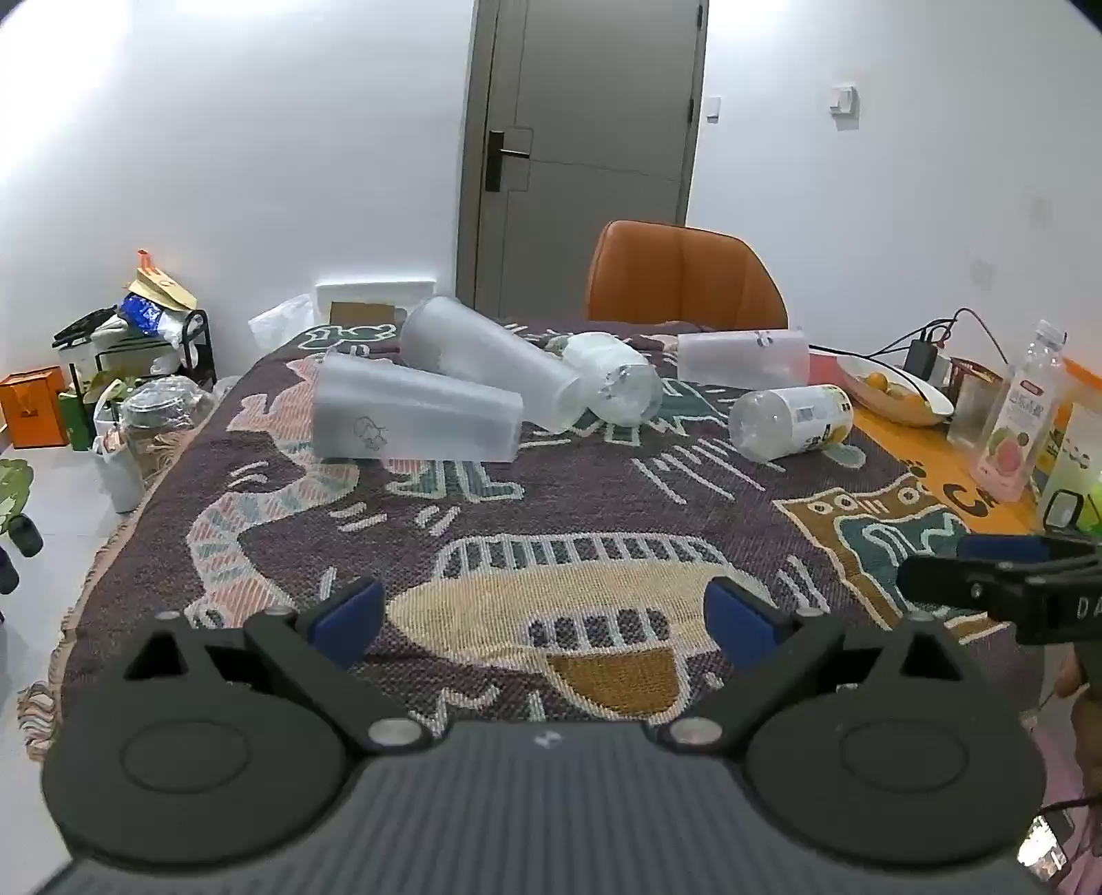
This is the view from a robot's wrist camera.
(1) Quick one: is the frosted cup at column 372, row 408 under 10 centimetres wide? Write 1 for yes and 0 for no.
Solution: 1
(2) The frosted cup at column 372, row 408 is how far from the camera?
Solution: Roughly 0.336 metres
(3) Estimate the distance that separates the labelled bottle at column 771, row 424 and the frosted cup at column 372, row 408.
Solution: Roughly 0.312 metres
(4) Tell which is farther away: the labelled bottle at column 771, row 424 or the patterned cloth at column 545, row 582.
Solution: The labelled bottle
